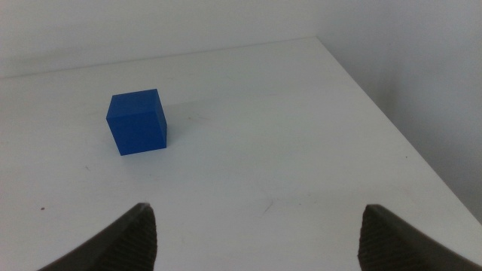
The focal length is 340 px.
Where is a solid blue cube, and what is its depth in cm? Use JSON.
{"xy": [136, 122], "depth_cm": 36.2}
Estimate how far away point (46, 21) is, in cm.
56.7
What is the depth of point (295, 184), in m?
0.324
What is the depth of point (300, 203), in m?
0.304
